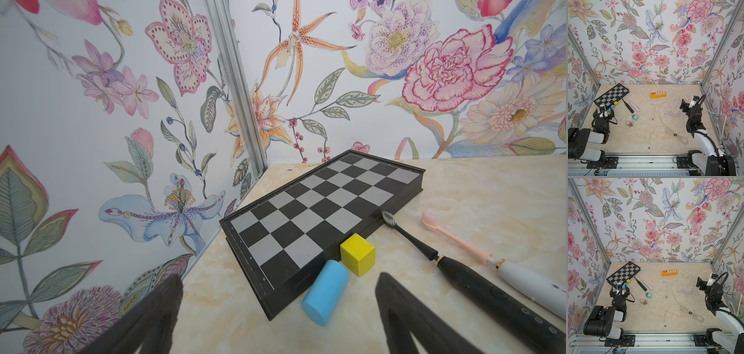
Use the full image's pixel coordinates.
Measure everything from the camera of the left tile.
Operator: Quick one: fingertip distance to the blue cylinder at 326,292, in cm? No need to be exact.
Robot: 14cm
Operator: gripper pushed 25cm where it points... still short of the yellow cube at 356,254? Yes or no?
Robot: No
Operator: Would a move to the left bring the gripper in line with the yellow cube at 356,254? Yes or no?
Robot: No
